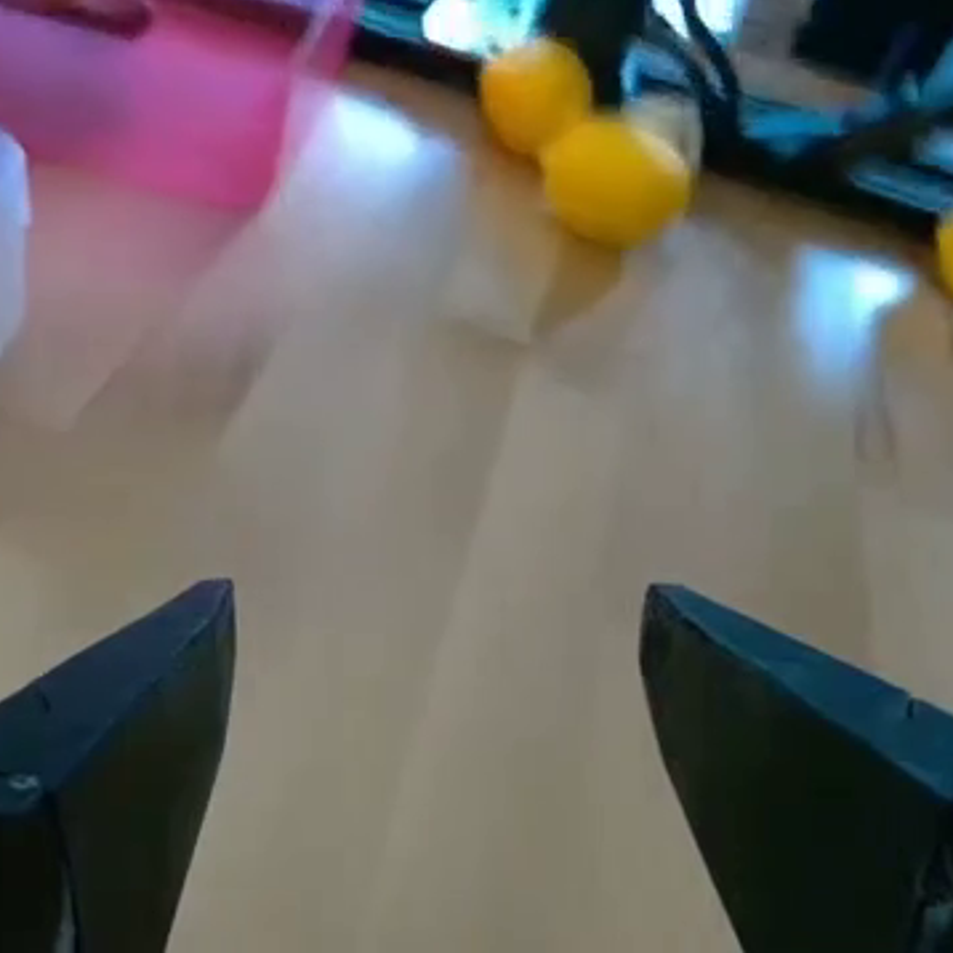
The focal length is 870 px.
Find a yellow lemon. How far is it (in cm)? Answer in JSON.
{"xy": [536, 86], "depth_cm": 42.0}
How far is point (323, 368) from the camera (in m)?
0.327
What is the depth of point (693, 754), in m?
0.092
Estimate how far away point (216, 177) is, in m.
0.367
